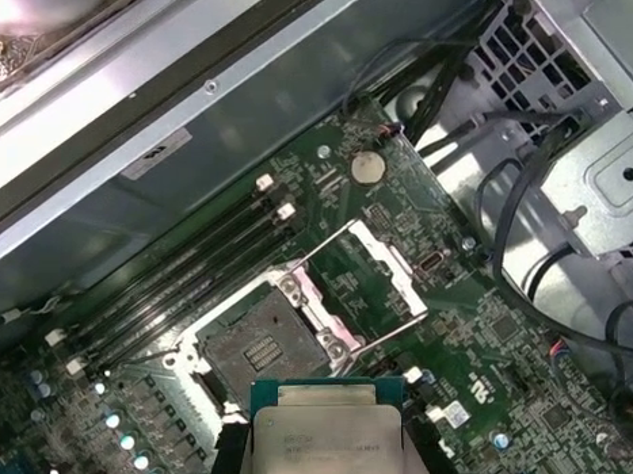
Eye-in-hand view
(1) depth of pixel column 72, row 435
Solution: approximately 0.306 metres
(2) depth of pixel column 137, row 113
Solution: approximately 0.169 metres
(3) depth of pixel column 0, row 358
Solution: approximately 0.308 metres
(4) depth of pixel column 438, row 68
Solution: approximately 0.342 metres
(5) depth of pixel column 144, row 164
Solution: approximately 0.209 metres
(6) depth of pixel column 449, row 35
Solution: approximately 0.328 metres
